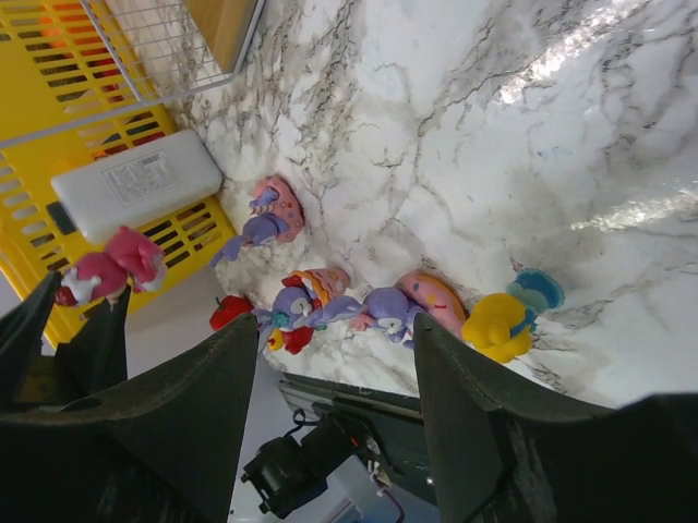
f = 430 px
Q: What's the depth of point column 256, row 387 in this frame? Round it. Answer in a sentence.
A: It's 86 cm away.
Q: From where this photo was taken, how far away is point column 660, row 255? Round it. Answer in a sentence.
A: Point column 660, row 255 sits about 17 cm away.
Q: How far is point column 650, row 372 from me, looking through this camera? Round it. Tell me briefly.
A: Maybe 20 cm.
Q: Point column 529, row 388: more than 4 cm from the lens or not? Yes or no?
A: Yes.
